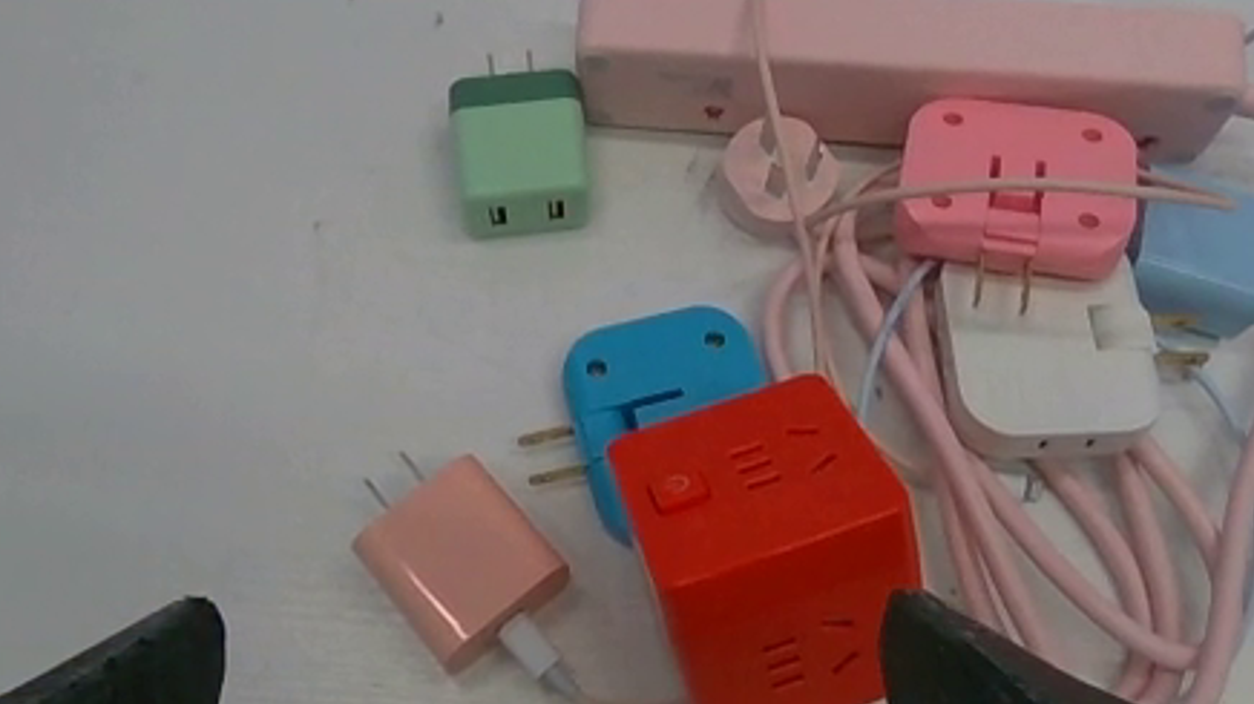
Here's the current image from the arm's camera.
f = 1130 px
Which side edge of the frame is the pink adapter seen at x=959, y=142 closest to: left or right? Right
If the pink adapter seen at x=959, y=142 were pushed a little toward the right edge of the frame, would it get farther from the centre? Yes
